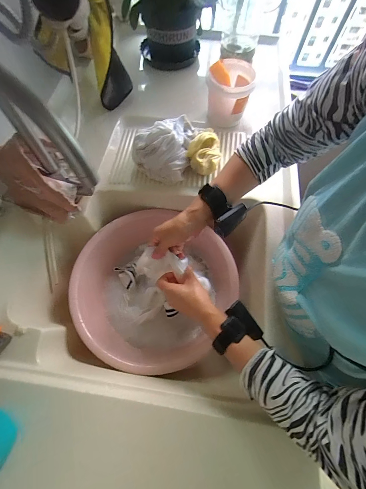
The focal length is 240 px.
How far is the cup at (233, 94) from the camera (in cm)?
60.6
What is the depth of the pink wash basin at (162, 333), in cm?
57.0
